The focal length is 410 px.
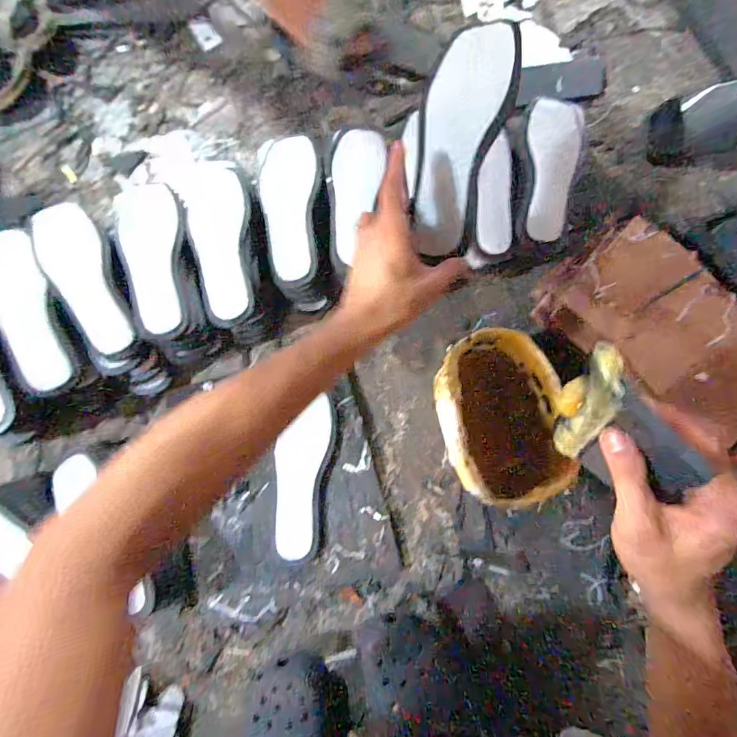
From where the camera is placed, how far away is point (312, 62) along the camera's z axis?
73.2 cm

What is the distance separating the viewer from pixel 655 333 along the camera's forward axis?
0.52 meters

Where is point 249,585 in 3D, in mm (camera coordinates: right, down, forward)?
(-159, 291, 550)

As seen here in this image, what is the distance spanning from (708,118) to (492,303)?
45.9 centimetres

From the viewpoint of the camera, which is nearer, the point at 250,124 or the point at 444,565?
the point at 444,565

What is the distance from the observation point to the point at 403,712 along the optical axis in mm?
481

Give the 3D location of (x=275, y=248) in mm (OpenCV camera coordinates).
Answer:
(-124, -161, 551)

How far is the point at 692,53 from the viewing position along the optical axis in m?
0.70

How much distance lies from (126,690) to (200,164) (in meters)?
0.78

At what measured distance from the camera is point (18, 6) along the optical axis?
731 millimetres

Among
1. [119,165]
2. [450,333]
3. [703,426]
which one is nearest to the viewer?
[703,426]

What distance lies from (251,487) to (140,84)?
2.460ft

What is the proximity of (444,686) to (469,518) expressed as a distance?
0.640ft

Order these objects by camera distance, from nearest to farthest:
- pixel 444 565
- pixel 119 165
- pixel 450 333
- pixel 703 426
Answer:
pixel 703 426 < pixel 444 565 < pixel 450 333 < pixel 119 165

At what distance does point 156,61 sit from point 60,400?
65.0cm

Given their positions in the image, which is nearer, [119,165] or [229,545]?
[229,545]

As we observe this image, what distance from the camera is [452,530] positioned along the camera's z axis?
561mm

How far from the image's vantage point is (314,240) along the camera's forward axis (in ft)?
1.83

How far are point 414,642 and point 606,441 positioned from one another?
39.3cm

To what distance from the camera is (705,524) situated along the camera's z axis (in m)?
0.24

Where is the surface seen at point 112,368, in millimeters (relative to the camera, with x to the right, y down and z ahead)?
(-341, 0, 546)

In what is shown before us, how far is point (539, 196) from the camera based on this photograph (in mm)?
561

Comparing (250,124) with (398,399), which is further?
(250,124)
